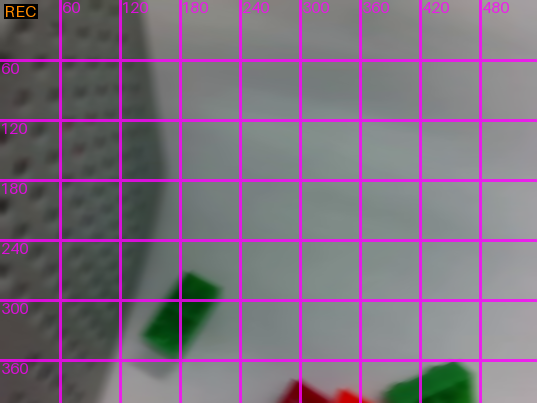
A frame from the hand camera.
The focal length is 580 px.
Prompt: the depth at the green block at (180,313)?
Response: Roughly 22.3 cm

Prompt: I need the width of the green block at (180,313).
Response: Roughly 1.7 cm

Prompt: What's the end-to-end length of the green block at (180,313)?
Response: Roughly 3.3 cm

